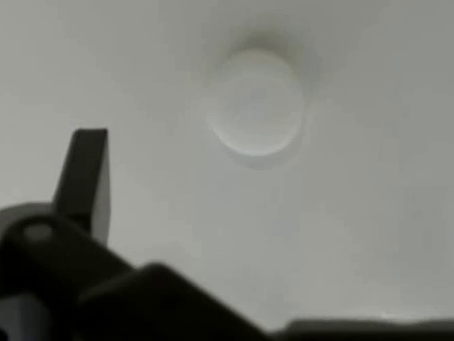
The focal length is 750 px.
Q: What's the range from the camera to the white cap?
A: ~213 mm
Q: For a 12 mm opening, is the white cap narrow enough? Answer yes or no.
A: no
